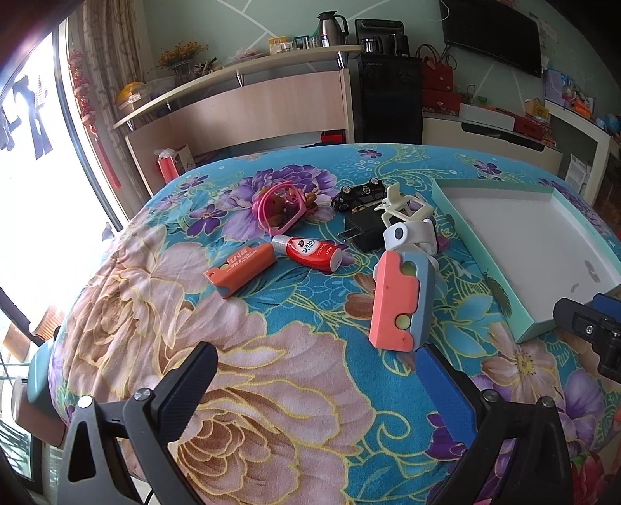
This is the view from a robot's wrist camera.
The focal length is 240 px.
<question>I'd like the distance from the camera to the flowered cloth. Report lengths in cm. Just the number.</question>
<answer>13.8</answer>
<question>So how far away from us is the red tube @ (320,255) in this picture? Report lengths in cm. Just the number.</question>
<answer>21.4</answer>
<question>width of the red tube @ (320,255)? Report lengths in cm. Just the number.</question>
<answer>2.5</answer>
